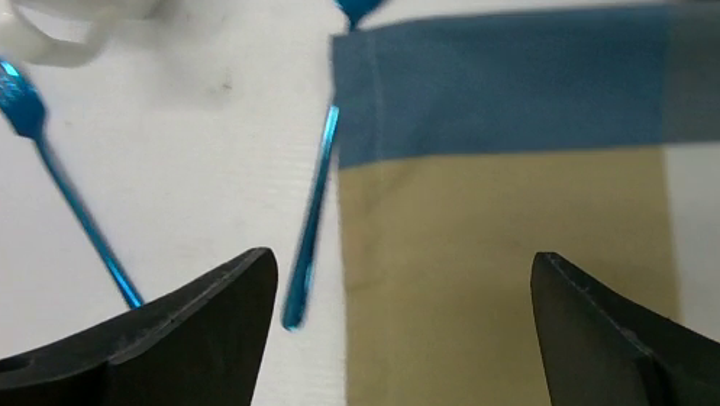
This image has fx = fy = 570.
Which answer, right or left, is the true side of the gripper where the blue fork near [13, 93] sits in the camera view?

Left.

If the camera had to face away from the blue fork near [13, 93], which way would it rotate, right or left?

Right.

